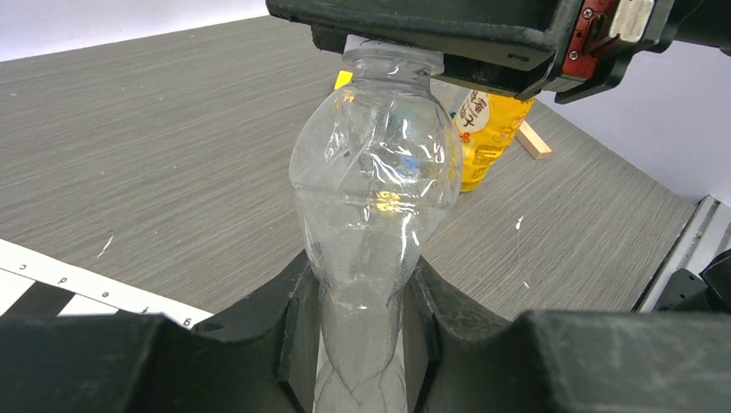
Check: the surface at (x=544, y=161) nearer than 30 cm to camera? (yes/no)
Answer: no
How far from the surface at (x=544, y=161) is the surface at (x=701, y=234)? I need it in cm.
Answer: 23.5
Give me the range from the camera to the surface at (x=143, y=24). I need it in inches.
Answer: 22.7
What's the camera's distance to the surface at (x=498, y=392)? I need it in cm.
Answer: 4.6
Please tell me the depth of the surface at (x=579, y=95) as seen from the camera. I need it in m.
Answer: 0.108
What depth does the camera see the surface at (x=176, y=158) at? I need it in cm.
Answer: 43.3
